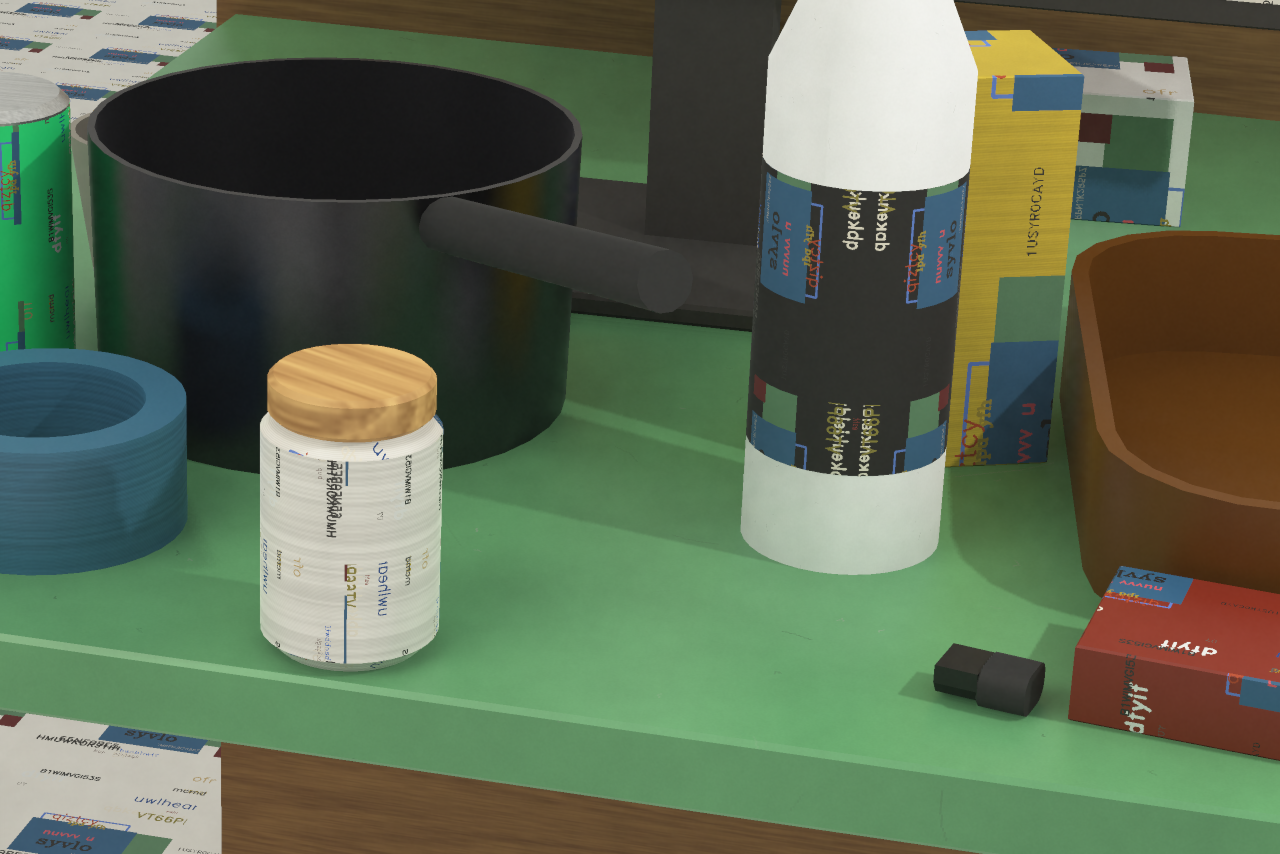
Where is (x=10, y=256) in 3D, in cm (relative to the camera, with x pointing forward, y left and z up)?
(132.4, 25.4, 6.9)

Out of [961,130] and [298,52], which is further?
[298,52]

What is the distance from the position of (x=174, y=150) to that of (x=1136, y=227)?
0.496 metres

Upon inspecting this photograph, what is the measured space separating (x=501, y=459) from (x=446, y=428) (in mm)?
31

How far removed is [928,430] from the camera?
3.979ft

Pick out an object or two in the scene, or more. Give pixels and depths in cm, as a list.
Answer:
- pot (351, 261): 124.9 cm
- jar (350, 507): 110.0 cm

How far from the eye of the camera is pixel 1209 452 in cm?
134.1

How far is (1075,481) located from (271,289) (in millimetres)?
324

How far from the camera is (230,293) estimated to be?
1.259 metres

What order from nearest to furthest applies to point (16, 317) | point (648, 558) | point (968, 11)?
point (648, 558) → point (16, 317) → point (968, 11)

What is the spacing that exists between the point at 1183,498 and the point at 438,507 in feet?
0.870

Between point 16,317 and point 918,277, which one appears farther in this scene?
point 16,317

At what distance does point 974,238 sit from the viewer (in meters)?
1.285

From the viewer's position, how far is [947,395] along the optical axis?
122.0 cm

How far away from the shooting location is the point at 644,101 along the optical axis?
1.786 metres

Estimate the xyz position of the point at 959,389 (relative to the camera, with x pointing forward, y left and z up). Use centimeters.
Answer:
(130.9, -12.8, 1.5)

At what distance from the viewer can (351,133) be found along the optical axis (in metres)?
1.432

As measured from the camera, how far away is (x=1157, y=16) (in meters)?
1.453
